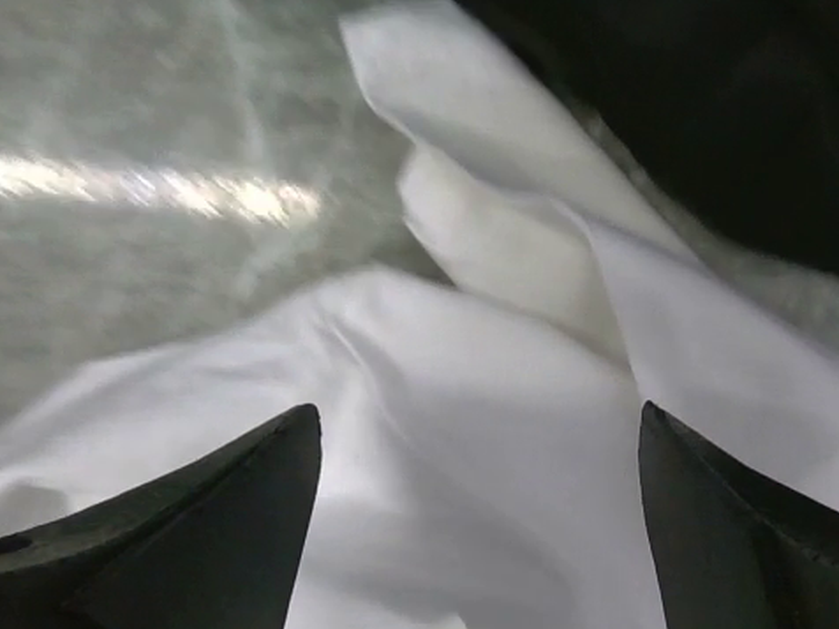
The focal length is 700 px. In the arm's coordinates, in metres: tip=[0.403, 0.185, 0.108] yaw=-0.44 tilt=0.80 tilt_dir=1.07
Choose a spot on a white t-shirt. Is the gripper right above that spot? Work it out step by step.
White t-shirt: at (504, 309)
Where the gripper would land: (473, 383)
Offset right in the picture: about 0.010 m
Offset up in the picture: about 0.023 m
Picture right, in the arm's axes = (cos(yaw), sin(yaw)) = (cos(-0.44), sin(-0.44)) = (0.905, -0.426)
Picture up, in the arm's axes = (-sin(yaw), cos(yaw)) = (0.426, 0.905)
Move = offset right * picture right + offset up * picture up = 0.010 * (0.905, -0.426) + 0.023 * (0.426, 0.905) = (0.019, 0.017) m
Goal = tip + move = (0.403, 0.185) + (0.019, 0.017) = (0.422, 0.202) m
Length of the move = sqrt(0.019^2 + 0.017^2) = 0.025 m
Lined up (within 0.02 m)? 0.025 >= 0.02, so no
